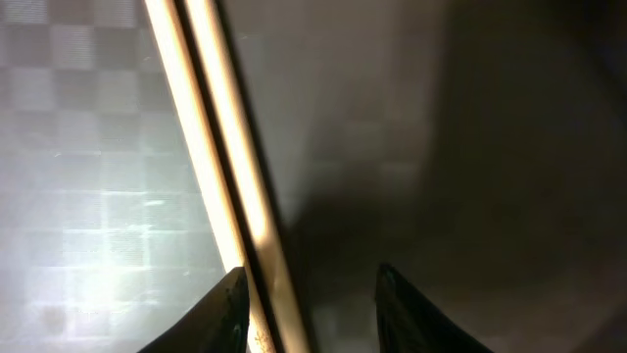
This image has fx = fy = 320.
camera to pixel (271, 59) distance pls
=> 9.6 cm.
Estimate the distance from the camera to pixel (145, 185).
=> 9.9 cm.
Out of pixel (475, 334) and pixel (143, 22), which is closer in?
=> Pixel (143, 22).
depth of pixel (415, 214)
=> 10.5 cm.
